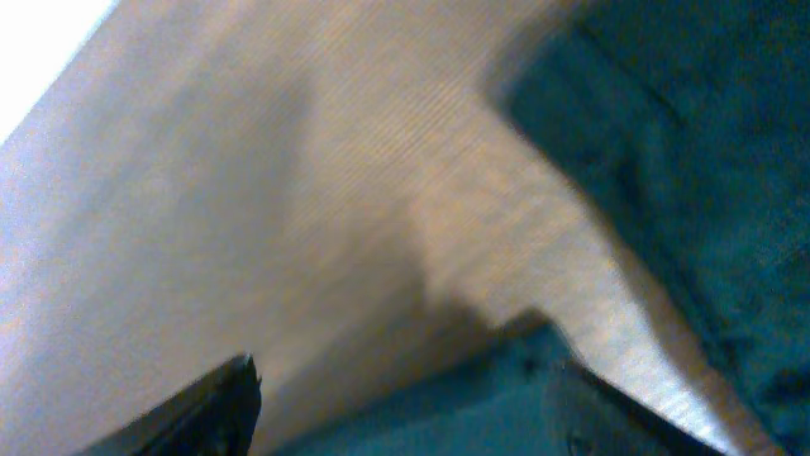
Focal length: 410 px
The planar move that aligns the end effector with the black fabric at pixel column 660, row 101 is 8.6 centimetres to the right and 5.3 centimetres up.
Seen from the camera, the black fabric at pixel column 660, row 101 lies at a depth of 13.5 centimetres.
